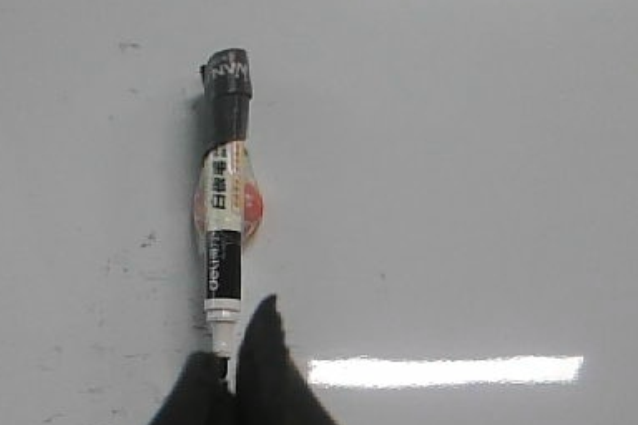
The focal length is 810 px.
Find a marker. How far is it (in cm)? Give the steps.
Position in the image: (228, 203)
Endpoints: (228, 50), (228, 362)
Apparent span = 362 - 50 = 312 px
Actual span ≈ 12.9 cm
Depth = focal length · actual span / apparent span = 810 · 12.9 / 312 = 33.5 cm
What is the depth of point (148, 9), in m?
0.374
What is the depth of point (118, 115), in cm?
36.3
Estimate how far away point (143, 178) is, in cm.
35.6
